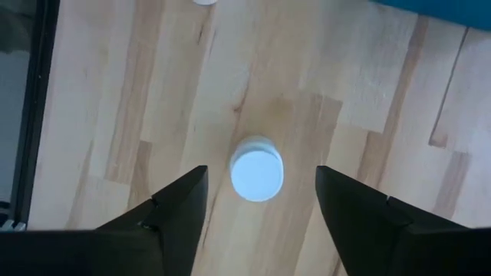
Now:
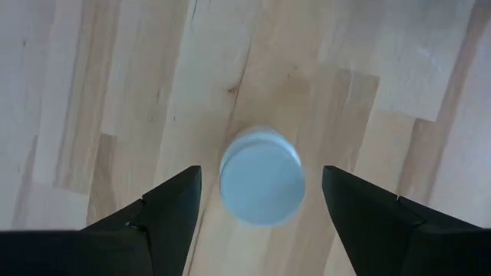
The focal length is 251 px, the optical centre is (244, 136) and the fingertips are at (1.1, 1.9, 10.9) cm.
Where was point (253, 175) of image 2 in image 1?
[253, 170]
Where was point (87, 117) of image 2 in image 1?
[131, 128]
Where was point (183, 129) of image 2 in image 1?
[201, 137]
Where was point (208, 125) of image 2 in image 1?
[219, 134]
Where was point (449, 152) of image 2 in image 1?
[392, 155]
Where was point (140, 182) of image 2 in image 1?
[168, 175]
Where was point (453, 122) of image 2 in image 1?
[394, 134]
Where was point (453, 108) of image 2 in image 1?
[395, 124]
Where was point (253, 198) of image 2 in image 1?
[253, 183]
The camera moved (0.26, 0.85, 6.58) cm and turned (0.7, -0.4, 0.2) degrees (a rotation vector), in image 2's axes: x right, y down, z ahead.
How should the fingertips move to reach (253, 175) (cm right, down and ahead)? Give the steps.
Same point in image 1: (253, 170)
Lens distortion: small
With the camera's turn undone = (253, 170) rotated by (-0.7, 0.4, -0.2) degrees = (255, 173)
Disparity in x = 255 − 253 = 2 px, too small to triangulate
Depth by eye ≈ 10.2 cm
Right of the camera = (x − centre x) × depth / focal length = (253 − 244) × 10.2 / 251 = 0.4 cm
Down from the camera = (y − centre y) × depth / focal length = (175 − 136) × 10.2 / 251 = 1.6 cm
Offset = (right, down, depth) − fingertips = (0.4, 1.6, 10.2) − (1.1, 1.9, 10.9) = (-0.7, -0.3, -0.7) cm
Between the fingers? yes
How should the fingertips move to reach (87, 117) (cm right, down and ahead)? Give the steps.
Same point in image 1: (131, 128)
Lens distortion: small
With the camera's turn undone = (131, 128) rotated by (-0.7, 0.4, -0.2) degrees = (133, 131)
Disparity in x = 133 − 87 = 46 px
Pixels from centre = 133 − 244 = -111 px
Depth = (focal length × move right − pixels from centre × move ahead) / disparity = (251 × 0.26 − (-111) × 6.58) / 46 = (65.26 − (-730.38)) / 46 = 795.64 / 46 = 17.3 cm
Right of the camera = (x − centre x) × depth / focal length = (87 − 244) × 17.3 / 251 = -10.8 cm
Down from the camera = (y − centre y) × depth / focal length = (117 − 136) × 17.3 / 251 = -1.3 cm
Offset = (right, down, depth) − fingertips = (-10.8, -1.3, 17.3) − (1.1, 1.9, 10.9) = (-11.9, -3.2, 6.4) cm
Between the fingers? no
